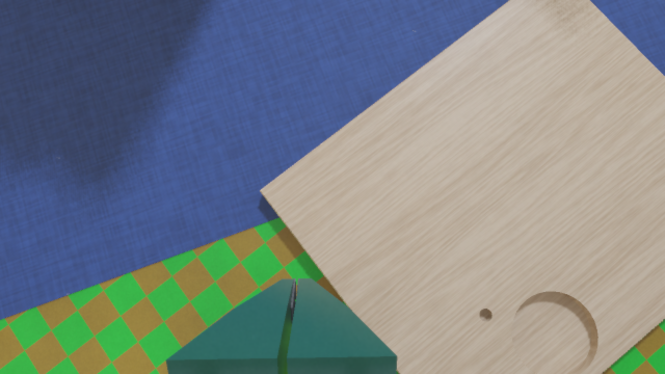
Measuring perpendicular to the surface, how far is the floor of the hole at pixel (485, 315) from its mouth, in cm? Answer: 0.4 cm.
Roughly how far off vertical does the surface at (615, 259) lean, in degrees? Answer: 90°.
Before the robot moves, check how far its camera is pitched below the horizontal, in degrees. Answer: 80°.
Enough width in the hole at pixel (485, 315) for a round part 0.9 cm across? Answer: Nope.
